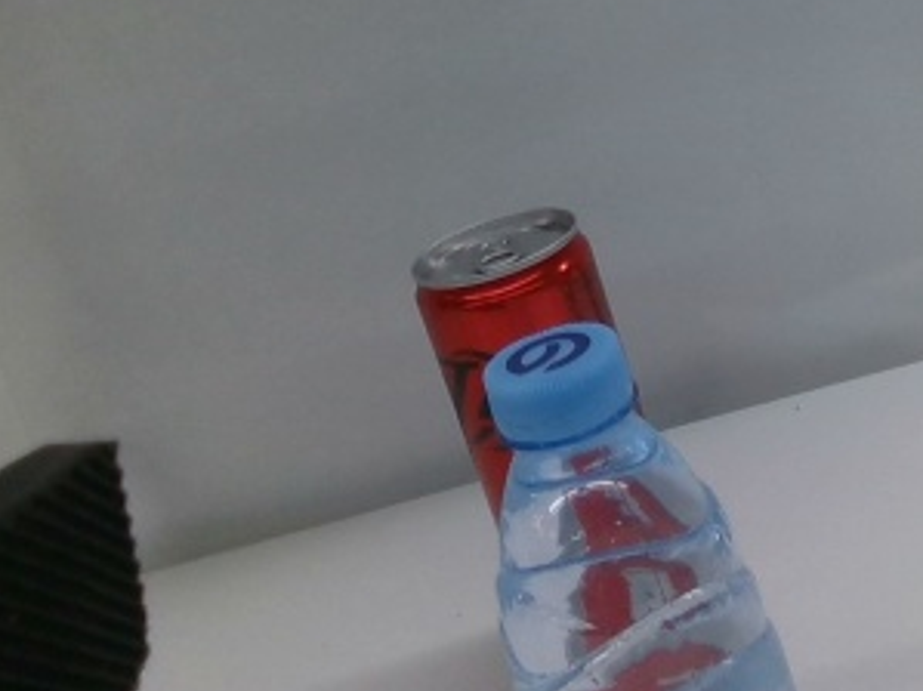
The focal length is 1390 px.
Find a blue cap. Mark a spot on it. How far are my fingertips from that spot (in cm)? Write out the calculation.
Where the fingertips would meet: pixel (729, 544), depth ≈ 11.9 cm
Blue cap: pixel (560, 377), depth ≈ 29.5 cm
Forward = object depth − fingertip depth = 29.5 − 11.9 = 17.6 cm
Right of the fingertips ≈ -2.5 cm
Down from the fingertips ≈ 1.2 cm
Distance = √(forward² + right² + down²) = √(17.6² + (-2.5)² + 1.2²) = 17.8 cm
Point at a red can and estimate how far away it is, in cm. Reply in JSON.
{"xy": [504, 273], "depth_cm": 41.8}
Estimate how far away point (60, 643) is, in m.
0.106
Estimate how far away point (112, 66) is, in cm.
57.4
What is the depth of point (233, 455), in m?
0.633
